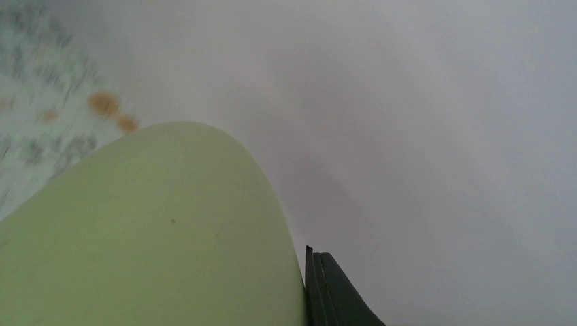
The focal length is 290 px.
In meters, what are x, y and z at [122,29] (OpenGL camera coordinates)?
(-0.210, 0.171, -0.363)

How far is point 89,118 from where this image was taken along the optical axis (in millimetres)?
395

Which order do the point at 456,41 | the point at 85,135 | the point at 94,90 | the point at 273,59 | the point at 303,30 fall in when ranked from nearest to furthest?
the point at 456,41
the point at 303,30
the point at 273,59
the point at 85,135
the point at 94,90

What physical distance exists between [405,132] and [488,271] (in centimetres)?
18.6

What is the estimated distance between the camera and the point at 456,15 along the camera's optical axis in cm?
20.1

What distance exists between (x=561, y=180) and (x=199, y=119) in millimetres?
382

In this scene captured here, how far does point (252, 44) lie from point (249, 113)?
8.1 cm

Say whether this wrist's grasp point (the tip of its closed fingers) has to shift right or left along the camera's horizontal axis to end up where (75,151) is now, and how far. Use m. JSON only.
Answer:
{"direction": "left", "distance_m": 0.277}

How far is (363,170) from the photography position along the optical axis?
314mm

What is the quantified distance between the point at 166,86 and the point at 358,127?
26.0cm

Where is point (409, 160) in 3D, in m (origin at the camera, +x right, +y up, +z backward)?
(0.116, 0.005, -0.283)

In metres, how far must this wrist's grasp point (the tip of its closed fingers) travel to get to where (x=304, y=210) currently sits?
0.304

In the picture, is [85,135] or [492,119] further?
[85,135]

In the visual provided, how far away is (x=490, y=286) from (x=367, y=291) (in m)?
0.163

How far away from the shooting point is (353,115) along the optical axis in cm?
28.3

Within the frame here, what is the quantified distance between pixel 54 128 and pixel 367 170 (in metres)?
0.386

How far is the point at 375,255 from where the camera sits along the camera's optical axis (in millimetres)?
383

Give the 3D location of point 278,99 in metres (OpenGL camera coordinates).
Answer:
(-0.012, 0.071, -0.313)

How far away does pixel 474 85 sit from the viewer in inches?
8.70

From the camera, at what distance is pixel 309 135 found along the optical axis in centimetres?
32.1

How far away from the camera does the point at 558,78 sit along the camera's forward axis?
19.6 cm

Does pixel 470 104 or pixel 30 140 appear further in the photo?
pixel 30 140

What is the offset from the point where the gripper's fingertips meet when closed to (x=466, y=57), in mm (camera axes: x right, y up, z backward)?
(128, 114, -118)

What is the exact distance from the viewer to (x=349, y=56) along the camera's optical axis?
25.1 cm

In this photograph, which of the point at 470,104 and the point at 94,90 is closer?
the point at 470,104

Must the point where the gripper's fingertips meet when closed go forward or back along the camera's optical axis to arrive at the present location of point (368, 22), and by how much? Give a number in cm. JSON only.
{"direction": "forward", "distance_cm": 13.4}

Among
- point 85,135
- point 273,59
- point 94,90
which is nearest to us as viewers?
point 273,59
